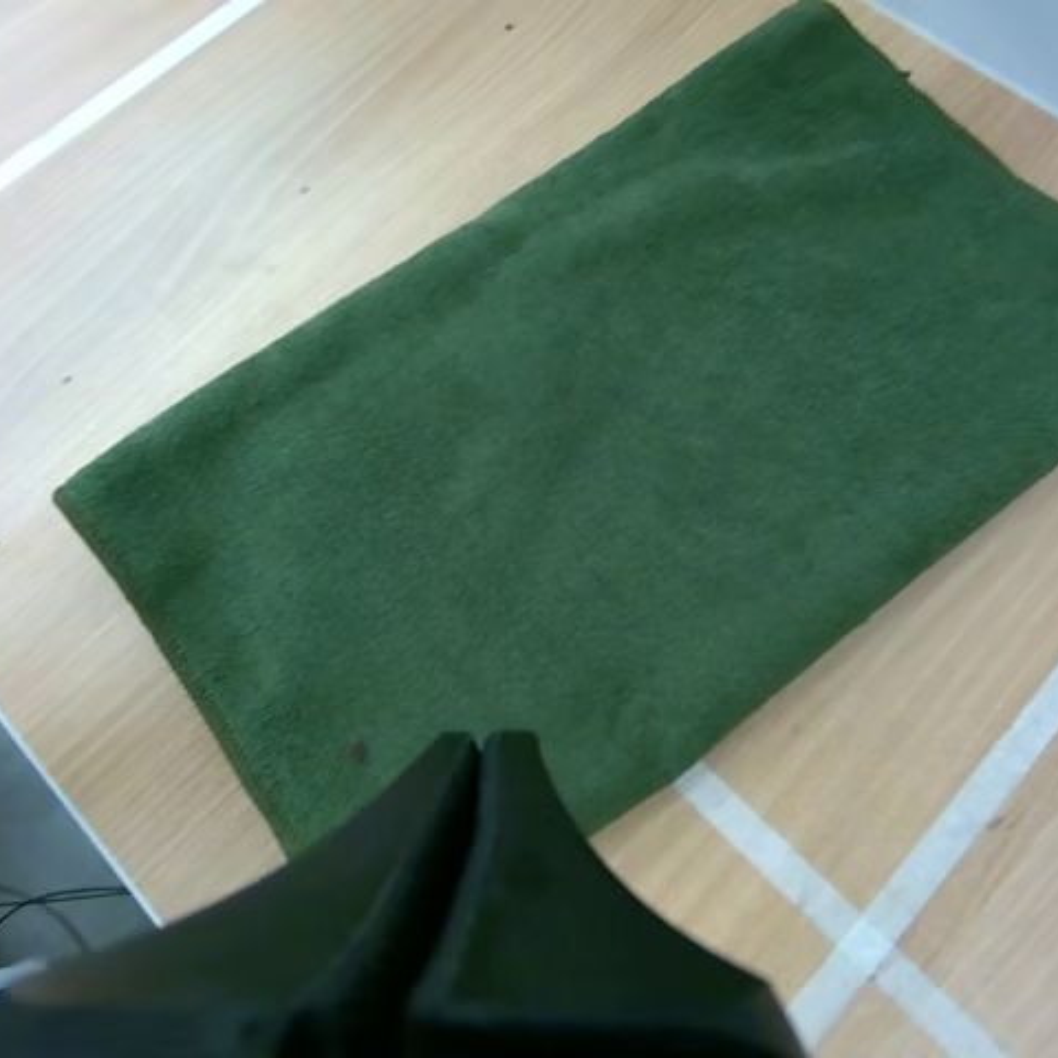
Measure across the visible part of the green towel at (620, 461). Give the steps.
Actual span ≈ 35.0 cm
Edge pixels: (215, 731), (1031, 190)
Apparent span = √((1031 − 215)² + (731 − 190)²) = 979 px
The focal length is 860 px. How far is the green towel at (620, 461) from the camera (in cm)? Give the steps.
Distance from the camera = focal length × actual span / apparent span = 860 × 35.0 / 979 = 30.7 cm
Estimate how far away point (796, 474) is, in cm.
28.5
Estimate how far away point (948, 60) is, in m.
0.361
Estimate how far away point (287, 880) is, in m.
0.071
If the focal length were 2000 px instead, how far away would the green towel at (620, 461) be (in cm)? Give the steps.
Distance from the camera = focal length × actual span / apparent span = 2000 × 35.0 / 979 = 71.5 cm
